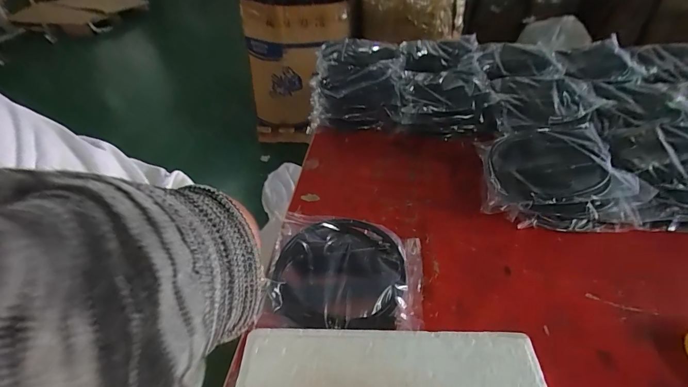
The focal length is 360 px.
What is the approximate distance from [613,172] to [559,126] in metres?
0.245

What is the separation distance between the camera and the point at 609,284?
0.696m

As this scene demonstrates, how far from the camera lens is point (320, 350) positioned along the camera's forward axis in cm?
53.1

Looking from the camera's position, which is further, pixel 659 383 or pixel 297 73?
pixel 297 73

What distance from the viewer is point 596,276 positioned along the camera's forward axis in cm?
71.0

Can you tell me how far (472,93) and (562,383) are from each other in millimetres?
774

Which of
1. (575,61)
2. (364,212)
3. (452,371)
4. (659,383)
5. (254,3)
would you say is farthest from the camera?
(254,3)

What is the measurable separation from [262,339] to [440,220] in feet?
1.502

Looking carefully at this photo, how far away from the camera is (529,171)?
32.28 inches

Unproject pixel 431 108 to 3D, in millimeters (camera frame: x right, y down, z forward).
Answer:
(251, -244, 1042)

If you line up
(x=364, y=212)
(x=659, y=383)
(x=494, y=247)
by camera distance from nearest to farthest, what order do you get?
(x=659, y=383) → (x=494, y=247) → (x=364, y=212)

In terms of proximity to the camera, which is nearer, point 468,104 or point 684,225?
point 684,225

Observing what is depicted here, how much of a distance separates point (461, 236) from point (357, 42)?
0.893m

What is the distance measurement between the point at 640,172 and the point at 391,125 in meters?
0.601

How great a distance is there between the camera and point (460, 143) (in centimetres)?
105.1

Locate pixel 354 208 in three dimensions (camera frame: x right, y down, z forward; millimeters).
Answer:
(23, 34, 850)

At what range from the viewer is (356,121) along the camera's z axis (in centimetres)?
107.9

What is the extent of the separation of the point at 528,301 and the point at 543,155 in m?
0.374

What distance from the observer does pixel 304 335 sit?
1.827 ft

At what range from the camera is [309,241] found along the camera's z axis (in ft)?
2.292

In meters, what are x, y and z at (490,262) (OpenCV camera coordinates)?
(0.299, 0.142, 0.745)

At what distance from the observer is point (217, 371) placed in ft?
2.963
